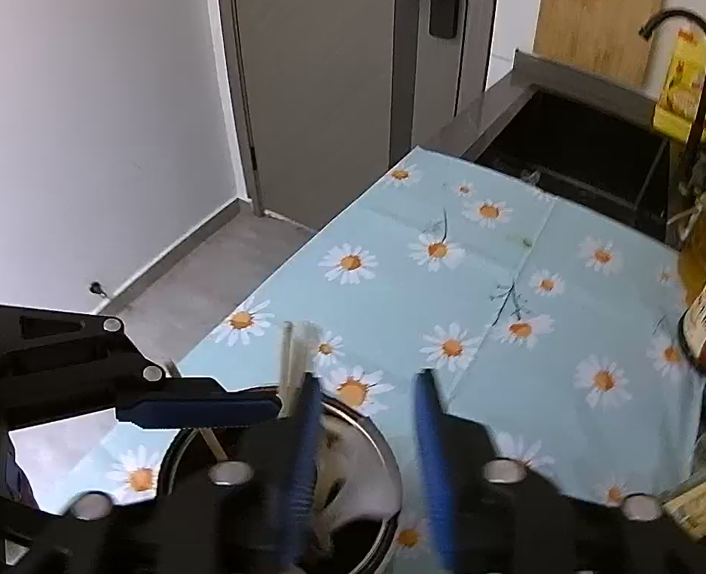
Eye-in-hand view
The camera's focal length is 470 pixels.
Q1. distance camera the spot at (x=285, y=1)
Tell me briefly.
A1. Estimated at 118.4 cm.

Q2. Report the depth difference of the spot at (x=636, y=172) with respect to the spot at (x=351, y=480). Answer in a sentence.
A2. That's about 64.2 cm.

Q3. how far the spot at (x=636, y=172) from the spot at (x=285, y=1)
Tell me briefly.
A3. Just about 107.5 cm.

